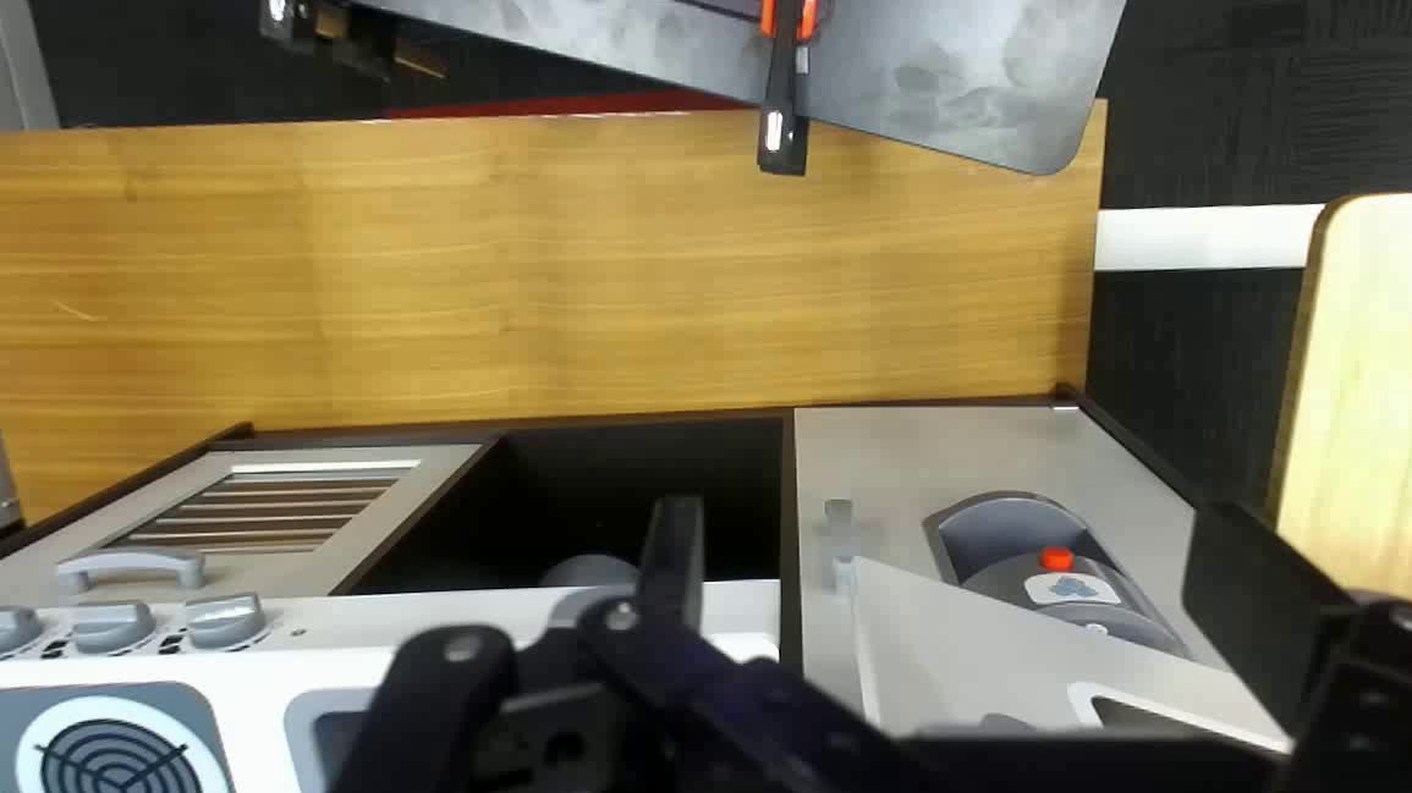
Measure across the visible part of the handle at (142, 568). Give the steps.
Physical size ≈ 9.5 cm
Opposite edges: (56, 572), (203, 566)
Size in pixels = √((203 − 56)² + (572 − 566)²) = 147 px
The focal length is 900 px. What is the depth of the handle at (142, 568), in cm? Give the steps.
Distance from the camera = focal length × physical size / size in pixels = 900 × 9.5 / 147 = 58.2 cm
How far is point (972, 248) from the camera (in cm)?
94.6
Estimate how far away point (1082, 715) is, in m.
0.306
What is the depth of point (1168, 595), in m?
0.521
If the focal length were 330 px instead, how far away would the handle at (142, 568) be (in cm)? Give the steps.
Distance from the camera = focal length × physical size / size in pixels = 330 × 9.5 / 147 = 21.3 cm
